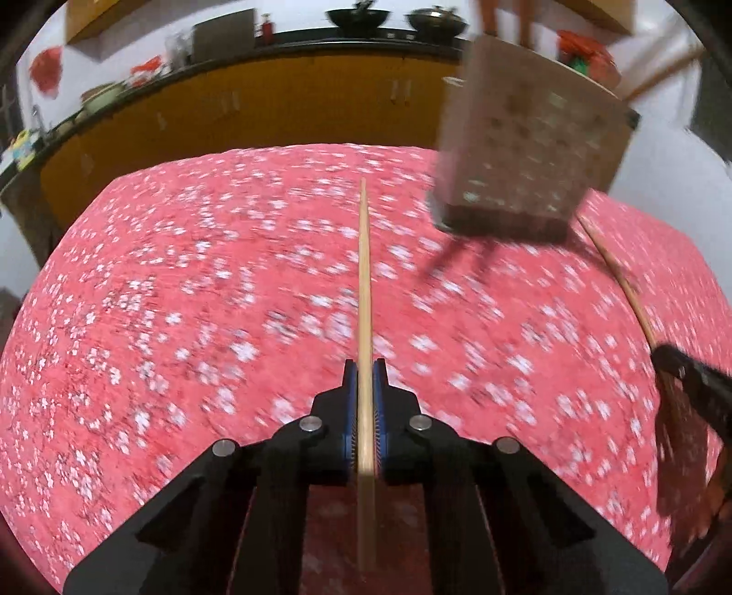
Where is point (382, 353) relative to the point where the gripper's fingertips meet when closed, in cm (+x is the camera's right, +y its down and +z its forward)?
(0.9, -0.7, 0.6)

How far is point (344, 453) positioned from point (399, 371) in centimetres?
6.7

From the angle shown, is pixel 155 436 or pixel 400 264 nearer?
pixel 155 436

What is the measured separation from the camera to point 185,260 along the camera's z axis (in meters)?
0.172

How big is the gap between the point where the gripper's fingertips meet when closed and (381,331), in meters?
0.024

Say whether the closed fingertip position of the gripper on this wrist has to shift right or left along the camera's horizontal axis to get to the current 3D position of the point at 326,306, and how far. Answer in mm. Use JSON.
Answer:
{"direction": "left", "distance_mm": 21}

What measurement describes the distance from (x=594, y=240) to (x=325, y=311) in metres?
0.274

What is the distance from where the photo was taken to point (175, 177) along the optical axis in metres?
0.253

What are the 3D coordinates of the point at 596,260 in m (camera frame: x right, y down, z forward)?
(0.215, -0.035, 0.196)

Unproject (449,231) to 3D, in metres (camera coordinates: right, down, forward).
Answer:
(0.063, -0.049, 0.198)

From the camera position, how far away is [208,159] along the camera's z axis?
27.6 cm

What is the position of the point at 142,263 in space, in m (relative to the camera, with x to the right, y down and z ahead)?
(-0.175, -0.027, 0.170)

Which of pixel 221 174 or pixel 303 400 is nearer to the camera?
pixel 303 400

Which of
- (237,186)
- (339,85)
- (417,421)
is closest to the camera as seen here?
(417,421)

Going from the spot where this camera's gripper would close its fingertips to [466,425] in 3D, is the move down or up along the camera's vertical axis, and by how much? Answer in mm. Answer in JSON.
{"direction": "down", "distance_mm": 24}

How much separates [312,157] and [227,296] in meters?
0.185

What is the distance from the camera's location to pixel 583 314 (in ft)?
0.513

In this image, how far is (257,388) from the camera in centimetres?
12.2

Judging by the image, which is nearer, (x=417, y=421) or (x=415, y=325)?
(x=417, y=421)

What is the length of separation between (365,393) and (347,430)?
1.09 inches

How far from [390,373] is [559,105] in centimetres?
18.5

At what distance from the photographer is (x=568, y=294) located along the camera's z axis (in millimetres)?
167

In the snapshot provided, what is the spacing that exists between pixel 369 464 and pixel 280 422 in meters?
0.049

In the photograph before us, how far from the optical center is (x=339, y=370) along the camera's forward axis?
13.0 centimetres

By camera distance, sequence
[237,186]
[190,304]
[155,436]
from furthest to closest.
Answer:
[237,186] → [190,304] → [155,436]

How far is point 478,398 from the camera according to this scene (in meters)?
0.123

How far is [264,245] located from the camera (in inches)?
7.17
